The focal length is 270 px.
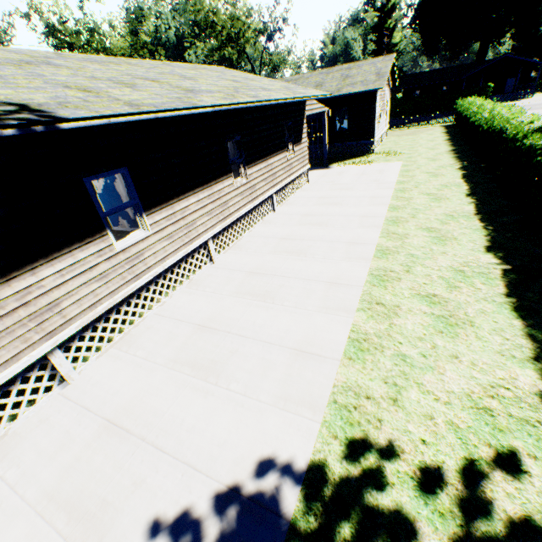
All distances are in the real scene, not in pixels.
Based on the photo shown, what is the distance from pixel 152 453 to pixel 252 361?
84.8 inches

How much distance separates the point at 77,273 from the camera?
17.6ft

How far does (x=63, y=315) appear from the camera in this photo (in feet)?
17.2

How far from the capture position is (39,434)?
15.3 feet

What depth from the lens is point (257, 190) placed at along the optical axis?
11281 mm

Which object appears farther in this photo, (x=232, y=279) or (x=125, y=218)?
(x=125, y=218)

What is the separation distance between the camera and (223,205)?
30.7ft

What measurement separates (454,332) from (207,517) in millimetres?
5127

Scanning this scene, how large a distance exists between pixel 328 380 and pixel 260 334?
1829mm

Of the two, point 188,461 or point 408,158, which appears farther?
point 408,158

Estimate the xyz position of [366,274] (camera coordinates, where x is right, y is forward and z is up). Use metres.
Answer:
(2.60, 7.40, -0.10)

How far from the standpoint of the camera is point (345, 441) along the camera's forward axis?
388cm

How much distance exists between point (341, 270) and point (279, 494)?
18.1ft

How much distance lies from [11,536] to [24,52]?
11.1 meters

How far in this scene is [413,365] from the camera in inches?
189

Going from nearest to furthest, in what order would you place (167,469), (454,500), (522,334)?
(454,500) < (167,469) < (522,334)

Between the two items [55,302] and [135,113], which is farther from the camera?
[55,302]

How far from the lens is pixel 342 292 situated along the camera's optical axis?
6871 mm

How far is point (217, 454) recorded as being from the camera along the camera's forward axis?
397cm

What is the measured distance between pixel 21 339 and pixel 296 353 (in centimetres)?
490

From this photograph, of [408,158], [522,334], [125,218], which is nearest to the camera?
[522,334]

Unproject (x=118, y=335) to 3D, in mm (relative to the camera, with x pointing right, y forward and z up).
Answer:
(-3615, 6445, -1541)

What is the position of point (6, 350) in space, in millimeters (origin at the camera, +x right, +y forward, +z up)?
(-4414, 4520, -1321)
